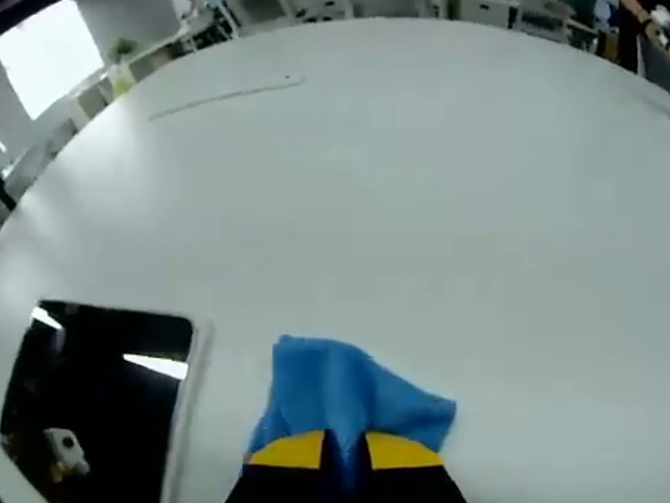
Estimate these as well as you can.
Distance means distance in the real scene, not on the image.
distance between the spot at pixel (92,222) and the spot at pixel (491,290):
36.6 cm
distance between the spot at pixel (147,219) and the spot at pixel (351,459):
24.8 cm
distance between the spot at pixel (299,394) and the spot at pixel (340,330):
4.3 cm
the spot at pixel (299,394) camera depth:
11.2 cm
